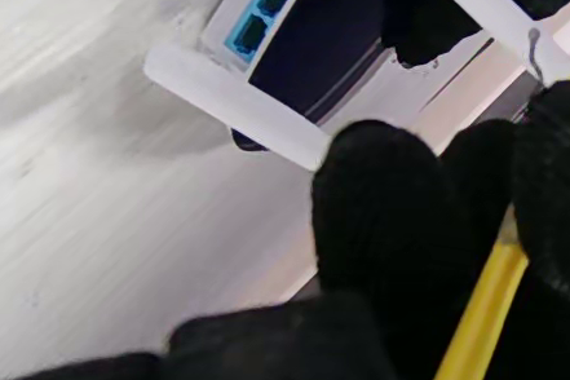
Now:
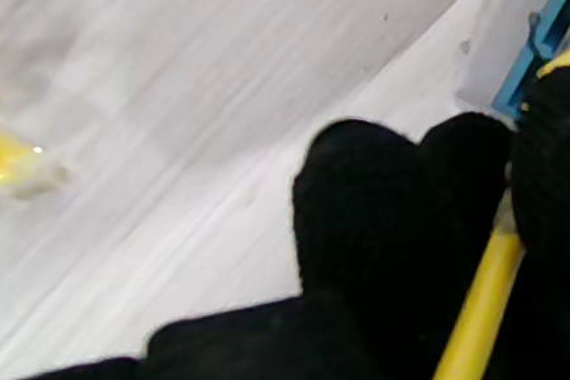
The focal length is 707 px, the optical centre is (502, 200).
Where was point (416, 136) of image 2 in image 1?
[190, 151]
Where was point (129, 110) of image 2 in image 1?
out of view
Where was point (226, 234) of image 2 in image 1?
out of view
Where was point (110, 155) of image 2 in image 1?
out of view
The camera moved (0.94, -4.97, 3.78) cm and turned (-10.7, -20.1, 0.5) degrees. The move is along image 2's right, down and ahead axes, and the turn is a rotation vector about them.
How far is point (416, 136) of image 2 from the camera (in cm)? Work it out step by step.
In image 1: (190, 151)
Lens distortion: small
With the camera's turn undone = (190, 151) rotated by (10.7, 20.1, -0.5) degrees = (451, 25)
Disparity in y = 25 - 136 = -111 px
Pixels from centre = 25 - 200 = -175 px
Depth = (focal length * move down - pixels from centre * move ahead) / disparity = (707 * (-4.97) - (-175) * 3.78) / (-111) = (-3513.79 - (-661.5)) / (-111) = -2852.29 / (-111) = 25.7 cm
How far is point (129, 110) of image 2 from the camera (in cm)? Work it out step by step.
In image 1: out of view, so can't triangulate
Estimated depth ~ 14.0 cm
